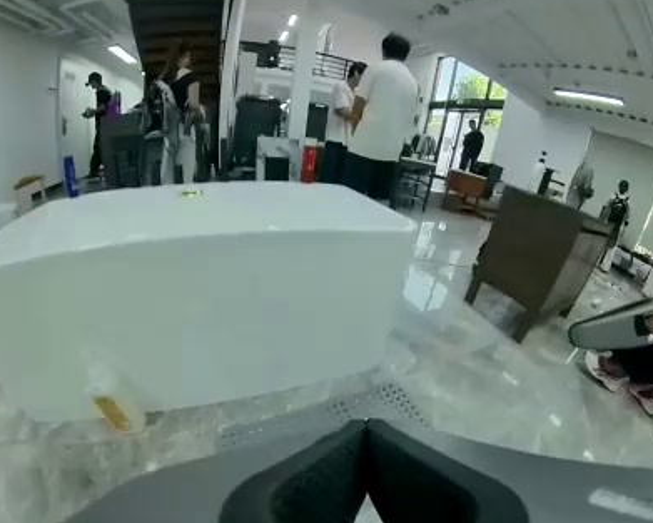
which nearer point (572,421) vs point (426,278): Point (572,421)
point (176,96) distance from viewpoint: 183 cm
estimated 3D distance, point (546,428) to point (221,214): 130 cm
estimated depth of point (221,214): 64 cm
